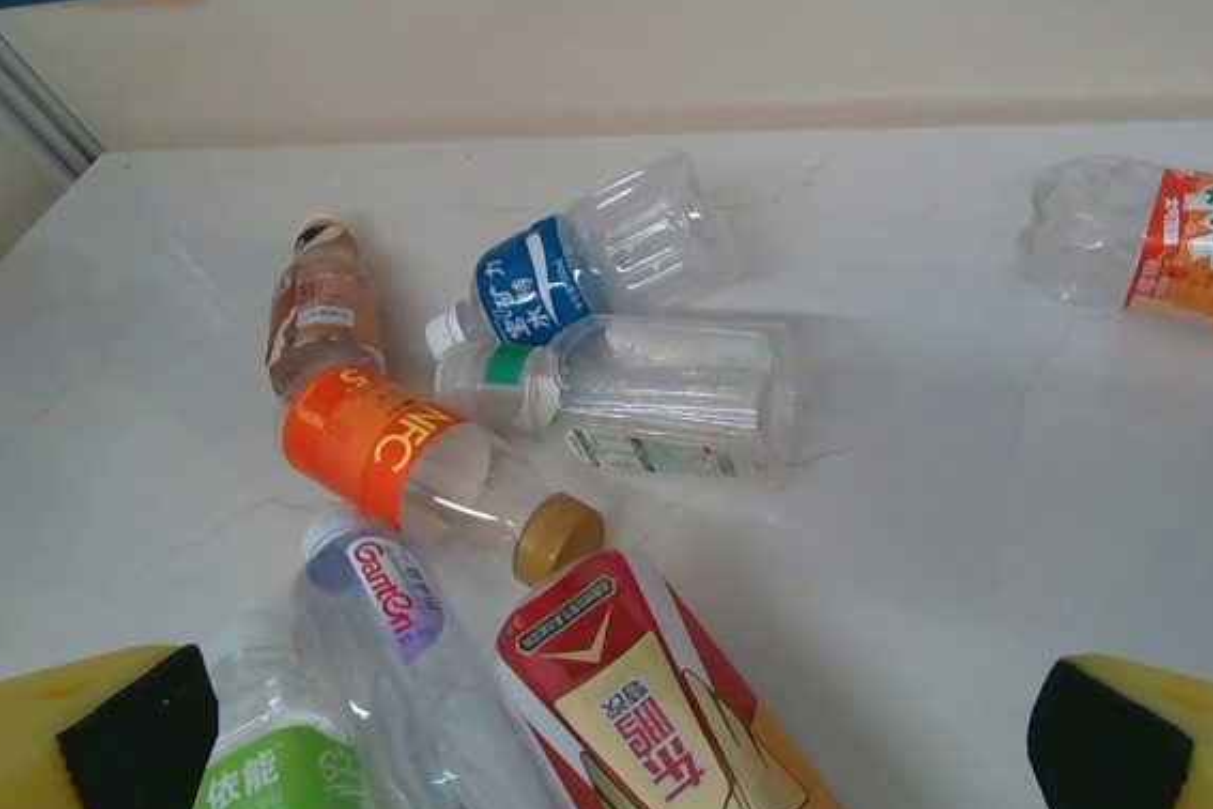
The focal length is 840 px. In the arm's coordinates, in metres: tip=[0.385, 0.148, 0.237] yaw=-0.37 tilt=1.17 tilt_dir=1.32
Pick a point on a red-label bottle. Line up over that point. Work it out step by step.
Red-label bottle: pixel (668, 756)
Where the gripper would land: below the picture
Error right in the picture: about -0.028 m
Error up in the picture: about 0.037 m
Picture right, in the arm's axes = (cos(yaw), sin(yaw)) = (cos(-0.37), sin(-0.37)) = (0.932, -0.362)
Picture up, in the arm's axes = (-sin(yaw), cos(yaw)) = (0.362, 0.932)
Move = error right * picture right + error up * picture up = -0.028 * (0.932, -0.362) + 0.037 * (0.362, 0.932) = (-0.013, 0.045) m
Goal = tip + move = (0.385, 0.148) + (-0.013, 0.045) = (0.372, 0.193) m
Length of the move = sqrt((-0.013)^2 + 0.045^2) = 0.047 m
Lined up already (within 0.02 m)? 0.047 >= 0.02, so no
